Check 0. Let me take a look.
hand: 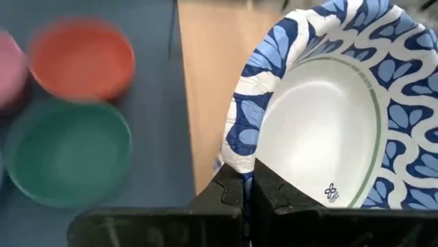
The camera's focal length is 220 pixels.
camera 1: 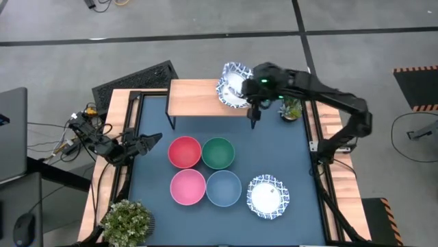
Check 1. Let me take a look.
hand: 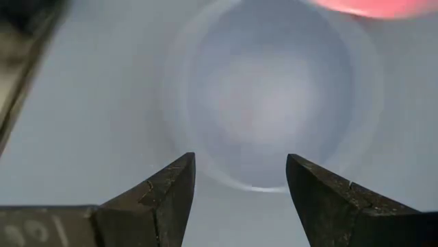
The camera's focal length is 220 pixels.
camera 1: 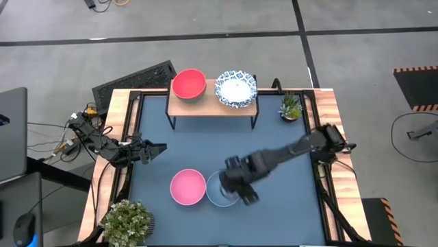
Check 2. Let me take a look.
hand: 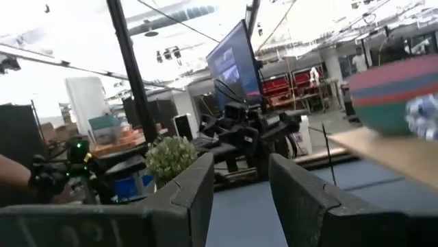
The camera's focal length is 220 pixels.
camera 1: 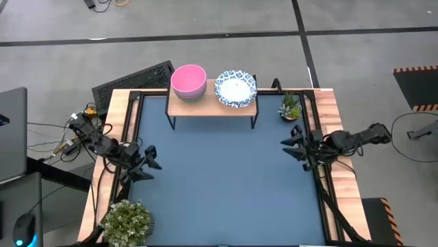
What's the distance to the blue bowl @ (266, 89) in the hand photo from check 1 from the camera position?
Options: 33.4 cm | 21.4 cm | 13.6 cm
21.4 cm
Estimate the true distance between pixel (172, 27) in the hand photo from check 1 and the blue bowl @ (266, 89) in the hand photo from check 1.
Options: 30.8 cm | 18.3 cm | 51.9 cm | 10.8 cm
10.8 cm
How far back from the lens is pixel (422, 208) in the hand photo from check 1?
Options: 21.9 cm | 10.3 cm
21.9 cm
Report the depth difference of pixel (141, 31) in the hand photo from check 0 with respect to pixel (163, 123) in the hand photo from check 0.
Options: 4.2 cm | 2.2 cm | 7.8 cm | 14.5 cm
7.8 cm
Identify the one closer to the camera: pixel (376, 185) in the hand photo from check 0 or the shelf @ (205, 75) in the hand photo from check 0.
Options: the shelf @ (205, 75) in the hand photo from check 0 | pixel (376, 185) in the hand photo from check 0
pixel (376, 185) in the hand photo from check 0
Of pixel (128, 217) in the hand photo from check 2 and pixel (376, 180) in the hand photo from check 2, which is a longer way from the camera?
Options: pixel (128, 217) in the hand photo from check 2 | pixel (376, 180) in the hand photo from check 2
pixel (376, 180) in the hand photo from check 2
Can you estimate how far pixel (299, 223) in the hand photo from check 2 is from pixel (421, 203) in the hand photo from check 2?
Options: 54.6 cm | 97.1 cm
54.6 cm
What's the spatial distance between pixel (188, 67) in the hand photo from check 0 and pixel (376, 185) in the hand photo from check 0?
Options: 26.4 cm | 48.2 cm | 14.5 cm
26.4 cm
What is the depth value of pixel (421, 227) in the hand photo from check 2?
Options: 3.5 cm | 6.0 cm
3.5 cm
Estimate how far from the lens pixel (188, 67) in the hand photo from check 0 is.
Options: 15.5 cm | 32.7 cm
32.7 cm
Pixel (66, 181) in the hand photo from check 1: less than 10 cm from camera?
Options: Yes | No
No
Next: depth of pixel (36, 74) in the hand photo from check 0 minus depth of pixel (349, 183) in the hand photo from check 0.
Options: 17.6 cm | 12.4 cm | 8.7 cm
17.6 cm
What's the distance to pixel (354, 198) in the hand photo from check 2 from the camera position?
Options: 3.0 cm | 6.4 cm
6.4 cm
